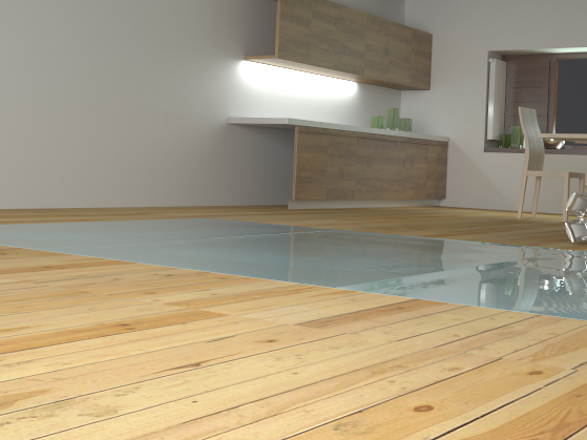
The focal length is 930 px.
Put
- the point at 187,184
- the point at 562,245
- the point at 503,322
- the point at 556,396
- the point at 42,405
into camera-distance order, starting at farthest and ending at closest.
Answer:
the point at 187,184 → the point at 562,245 → the point at 503,322 → the point at 556,396 → the point at 42,405

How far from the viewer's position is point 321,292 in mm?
2828

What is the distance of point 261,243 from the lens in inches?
178

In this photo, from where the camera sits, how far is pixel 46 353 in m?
1.79

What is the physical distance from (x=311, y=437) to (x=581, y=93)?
9.66 metres

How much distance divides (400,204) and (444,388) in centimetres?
842

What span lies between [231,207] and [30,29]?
8.05 ft

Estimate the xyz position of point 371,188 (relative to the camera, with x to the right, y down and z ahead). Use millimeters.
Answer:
(778, -318, 9321)

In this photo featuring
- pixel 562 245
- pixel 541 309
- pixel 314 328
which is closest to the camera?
pixel 314 328

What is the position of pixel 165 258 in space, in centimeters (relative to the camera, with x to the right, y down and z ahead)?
(-49, 15, 359)

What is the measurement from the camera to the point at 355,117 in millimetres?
10219

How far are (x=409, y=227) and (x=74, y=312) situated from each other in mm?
4292

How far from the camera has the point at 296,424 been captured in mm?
1372

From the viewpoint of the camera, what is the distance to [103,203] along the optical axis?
7.19 meters

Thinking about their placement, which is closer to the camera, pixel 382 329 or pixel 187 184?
pixel 382 329

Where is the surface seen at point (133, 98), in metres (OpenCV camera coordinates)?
(-1.27, -0.97, 7.37)

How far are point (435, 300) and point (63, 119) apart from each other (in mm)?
4661

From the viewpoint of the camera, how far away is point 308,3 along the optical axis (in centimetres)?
863

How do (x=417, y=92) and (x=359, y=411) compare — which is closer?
(x=359, y=411)

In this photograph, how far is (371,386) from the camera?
5.35 feet

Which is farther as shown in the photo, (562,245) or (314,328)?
(562,245)

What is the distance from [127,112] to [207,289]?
4780mm

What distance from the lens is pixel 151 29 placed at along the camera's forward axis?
7479 mm
